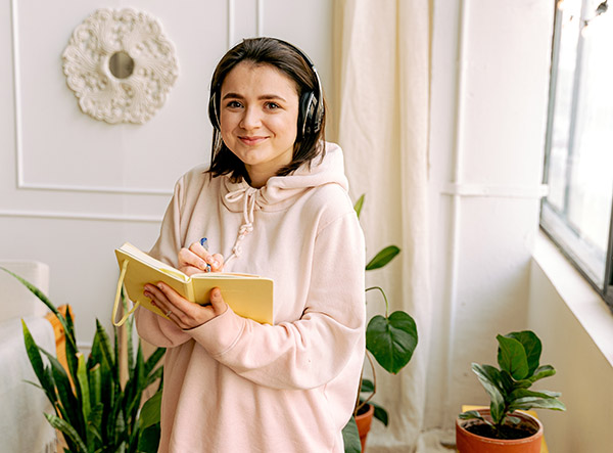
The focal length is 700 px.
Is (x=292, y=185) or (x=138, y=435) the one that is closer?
(x=292, y=185)

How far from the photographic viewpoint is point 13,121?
3.20m

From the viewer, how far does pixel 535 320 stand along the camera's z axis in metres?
2.71

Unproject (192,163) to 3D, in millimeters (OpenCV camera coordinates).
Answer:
(-510, -284, 3154)

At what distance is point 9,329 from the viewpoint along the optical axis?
90.2 inches

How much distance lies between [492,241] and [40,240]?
80.3 inches

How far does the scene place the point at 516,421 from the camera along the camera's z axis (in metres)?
2.10

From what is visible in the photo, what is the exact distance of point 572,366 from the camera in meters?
2.11

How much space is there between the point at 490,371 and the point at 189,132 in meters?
1.72

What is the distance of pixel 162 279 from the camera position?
1248mm

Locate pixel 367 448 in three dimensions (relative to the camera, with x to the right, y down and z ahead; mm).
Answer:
(256, 933, 2965)

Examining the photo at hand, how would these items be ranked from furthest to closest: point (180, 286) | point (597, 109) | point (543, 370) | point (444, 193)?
point (444, 193) > point (597, 109) > point (543, 370) > point (180, 286)

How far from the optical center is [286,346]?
1.28 meters

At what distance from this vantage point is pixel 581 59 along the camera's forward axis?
2.69m

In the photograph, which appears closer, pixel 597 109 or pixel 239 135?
pixel 239 135

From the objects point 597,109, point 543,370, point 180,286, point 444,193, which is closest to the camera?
point 180,286

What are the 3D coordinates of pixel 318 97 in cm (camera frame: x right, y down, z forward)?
(2, -25, 138)

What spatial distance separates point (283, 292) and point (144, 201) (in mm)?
1994

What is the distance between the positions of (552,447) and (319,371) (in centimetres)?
136

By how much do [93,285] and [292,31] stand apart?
1.48 m

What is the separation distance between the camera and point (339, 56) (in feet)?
9.68

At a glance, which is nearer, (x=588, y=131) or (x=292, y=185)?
(x=292, y=185)

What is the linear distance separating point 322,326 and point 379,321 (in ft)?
3.67
